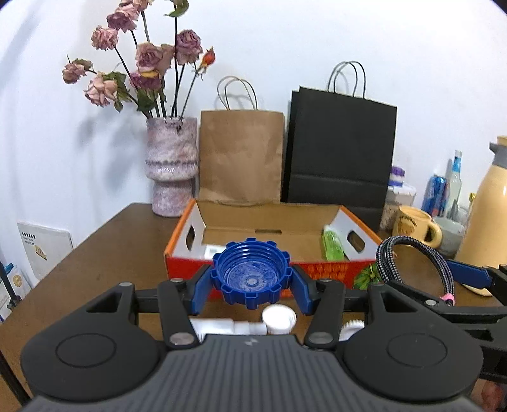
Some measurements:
If a scanner swept across the photo starting from its right edge, which would it reach first, the blue cap seen at <250, 272> or the white bottle seen at <453, 189>?
1) the white bottle
2) the blue cap
1) the white bottle
Ranked by vertical place in the image, with rank 1 nearest the top edge, which of the white cap seen at <279, 318> or the white bottle seen at <453, 189> has the higher-numbered rank?
1) the white cap
2) the white bottle
1) the white cap
